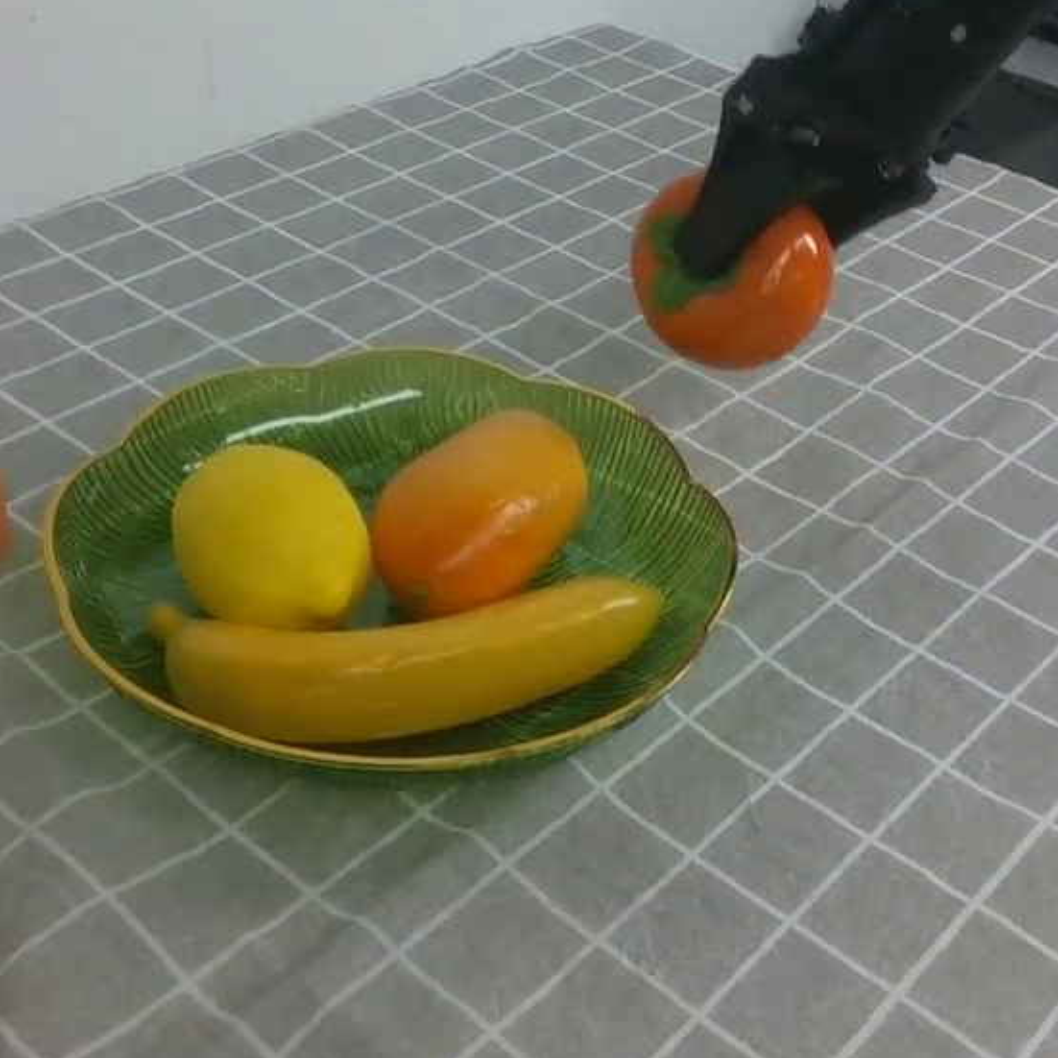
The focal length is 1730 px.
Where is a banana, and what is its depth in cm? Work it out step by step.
Location: (409, 678)
Edges: (169, 679), (633, 651)
Apparent size = √((633 − 169)² + (679 − 651)²) = 465 px
Actual size ≈ 16.2 cm
Depth = focal length × actual size ÷ apparent size = 1730 × 16.2 ÷ 465 = 60.3 cm
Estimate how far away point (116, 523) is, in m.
0.663
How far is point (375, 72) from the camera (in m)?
1.081
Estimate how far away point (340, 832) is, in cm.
57.5
